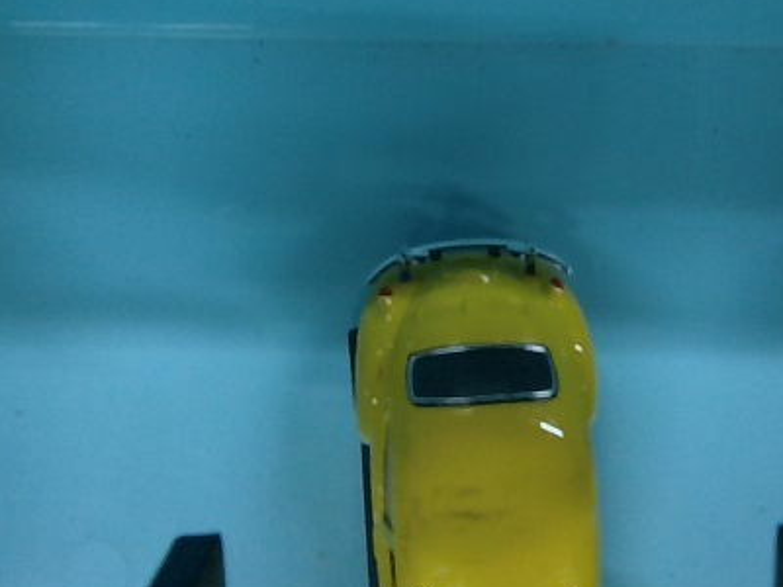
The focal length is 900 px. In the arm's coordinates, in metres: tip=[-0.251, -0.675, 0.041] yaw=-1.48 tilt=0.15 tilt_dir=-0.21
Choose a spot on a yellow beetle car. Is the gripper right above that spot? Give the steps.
Yellow beetle car: pixel (468, 341)
Spot straight below the gripper: (496, 556)
Error right in the picture ≈ -0.005 m
Error up in the picture ≈ 0.039 m
Picture right, in the arm's axes = (cos(yaw), sin(yaw)) = (cos(-1.48), sin(-1.48)) = (0.091, -0.996)
Picture up, in the arm's axes = (-sin(yaw), cos(yaw)) = (0.996, 0.091)
Move = error right × picture right + error up × picture up = -0.005 × (0.091, -0.996) + 0.039 × (0.996, 0.091) = (0.038, 0.009) m
Goal = tip + move = (-0.251, -0.675) + (0.038, 0.009) = (-0.213, -0.666) m
Distance to move = √(0.038² + 0.009²) = 0.039 m
Lined up (within 0.02 m)? 0.039 ≥ 0.02, so no
